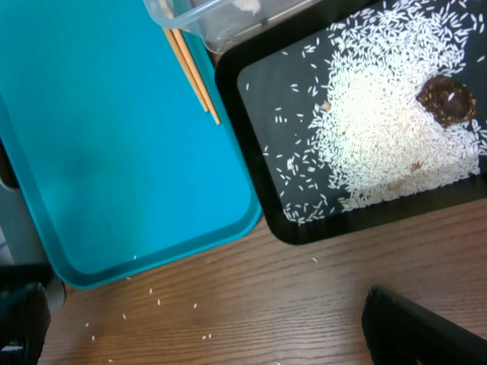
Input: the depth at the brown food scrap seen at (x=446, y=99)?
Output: 0.256 metres
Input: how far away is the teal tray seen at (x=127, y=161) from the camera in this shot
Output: 0.390 metres
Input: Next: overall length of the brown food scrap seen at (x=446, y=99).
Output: 0.044 metres
